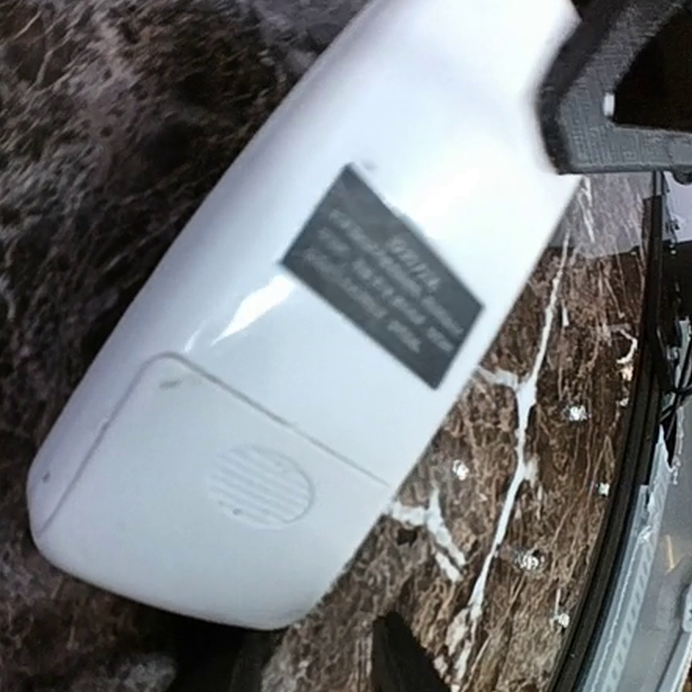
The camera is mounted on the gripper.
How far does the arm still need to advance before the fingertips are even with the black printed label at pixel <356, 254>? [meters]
0.008 meters

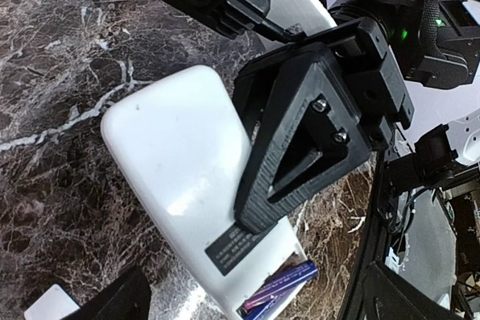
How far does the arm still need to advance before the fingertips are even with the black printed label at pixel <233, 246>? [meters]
0.020 meters

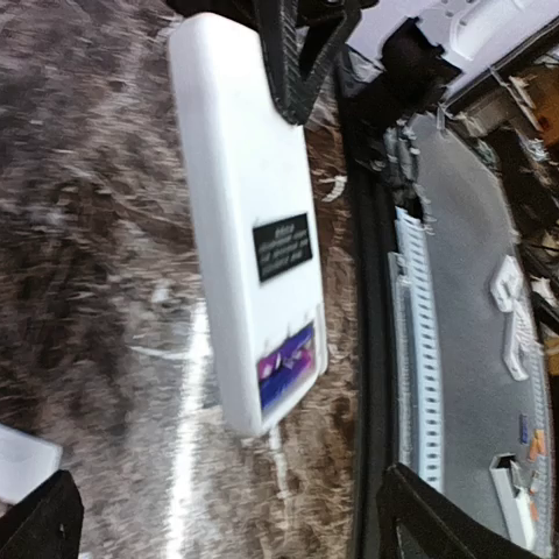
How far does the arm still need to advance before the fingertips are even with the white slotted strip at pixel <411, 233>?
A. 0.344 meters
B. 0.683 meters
A

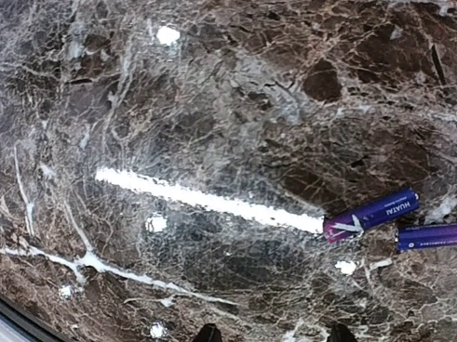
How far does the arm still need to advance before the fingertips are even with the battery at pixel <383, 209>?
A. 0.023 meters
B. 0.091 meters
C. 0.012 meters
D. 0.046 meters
D

